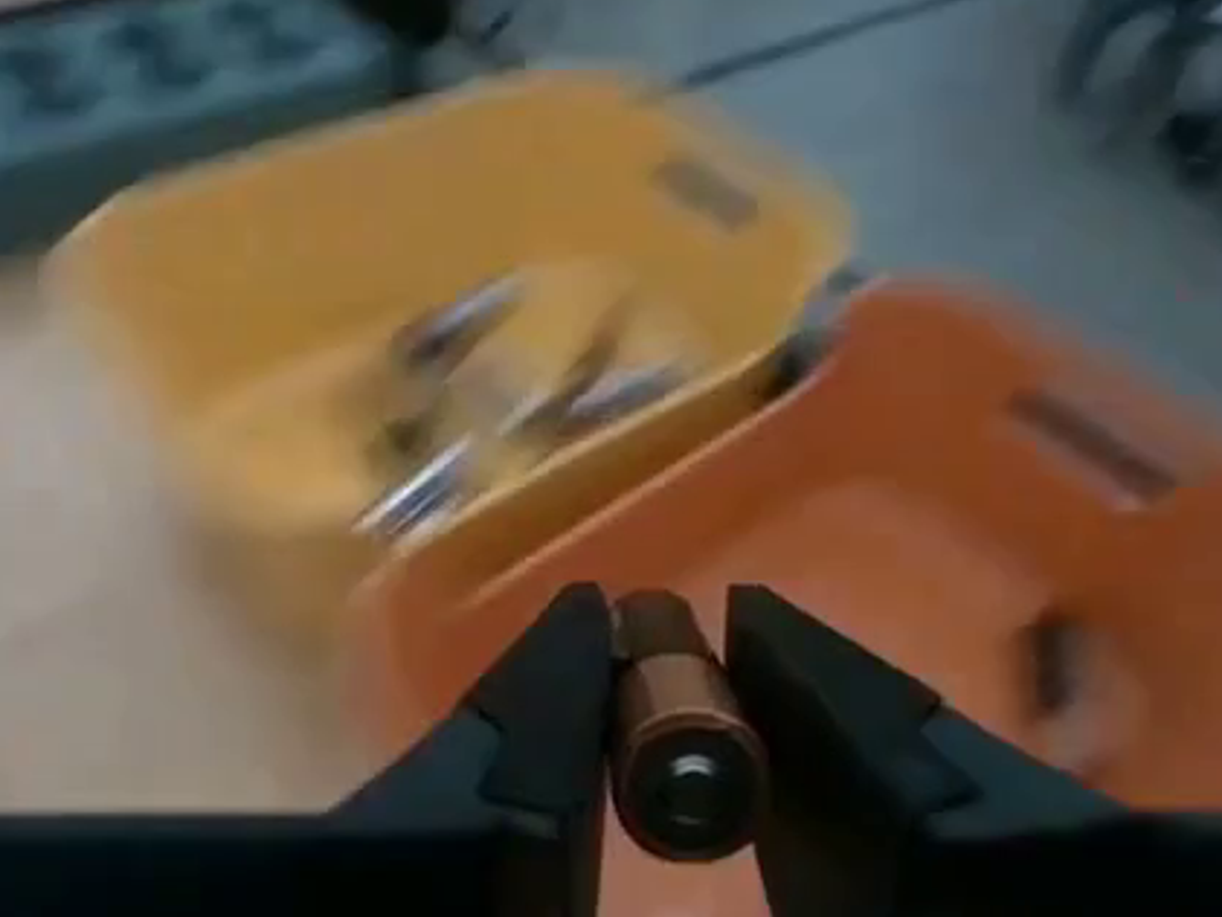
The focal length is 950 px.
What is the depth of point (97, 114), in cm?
37.4
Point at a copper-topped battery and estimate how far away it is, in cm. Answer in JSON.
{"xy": [674, 744], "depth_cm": 7.5}
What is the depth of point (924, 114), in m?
2.288
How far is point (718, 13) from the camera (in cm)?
259.1
